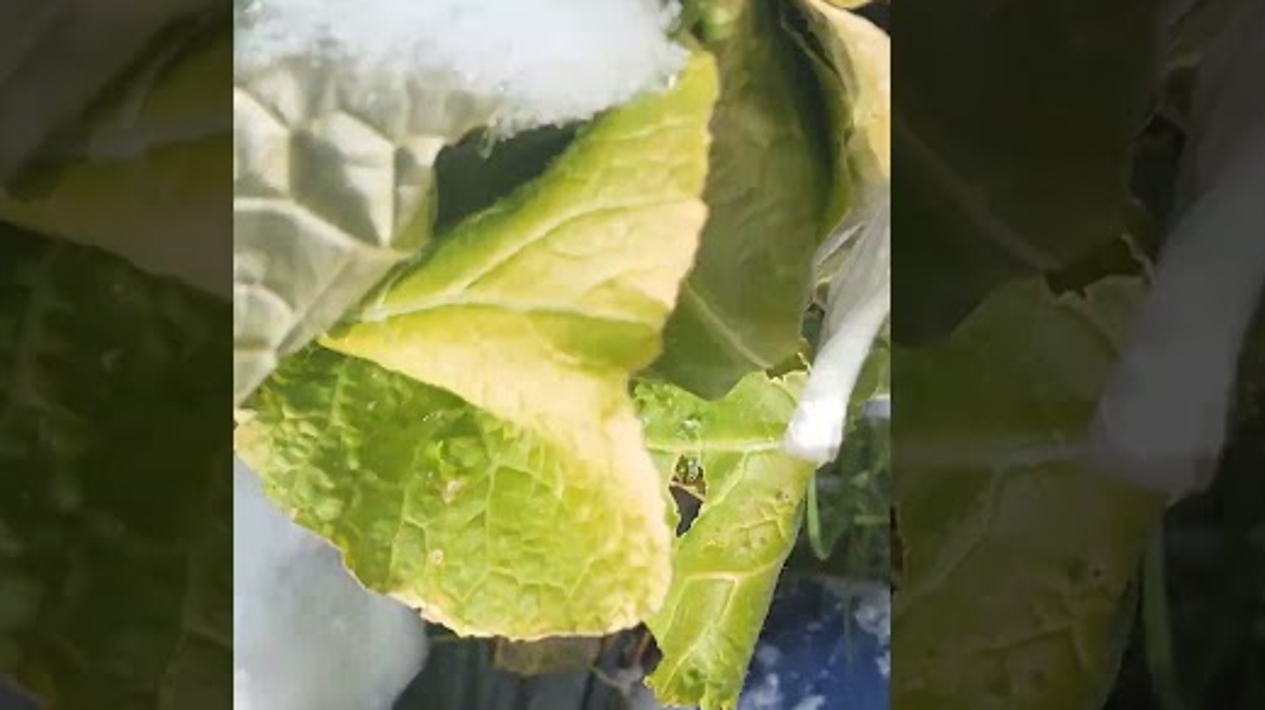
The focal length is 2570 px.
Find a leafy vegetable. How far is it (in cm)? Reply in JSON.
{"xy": [509, 392], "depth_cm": 79.2}
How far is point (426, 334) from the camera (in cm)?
78.8
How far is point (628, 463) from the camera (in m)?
0.792
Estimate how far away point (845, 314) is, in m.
0.806
